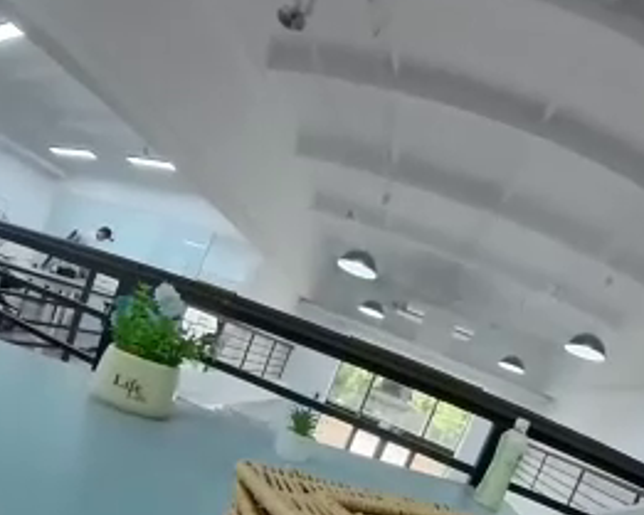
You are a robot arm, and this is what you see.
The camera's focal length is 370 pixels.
Q: Of pixel x=136, y=447 and pixel x=539, y=109, which one is farther from the camera?
A: Pixel x=539, y=109 is further away.
Q: pixel x=16, y=402 further from lens than pixel x=183, y=94
A: No.
Q: Estimate how far from the lens pixel x=457, y=223 is. [m]
A: 5.03 m or so.
Q: Where along the depth axis is pixel x=265, y=205, counting from the camera (m)?
A: Roughly 5.28 m.
Q: Tell me the distance from the viewpoint to pixel x=467, y=156. [m]
A: The camera is 4.15 m from pixel x=467, y=156.
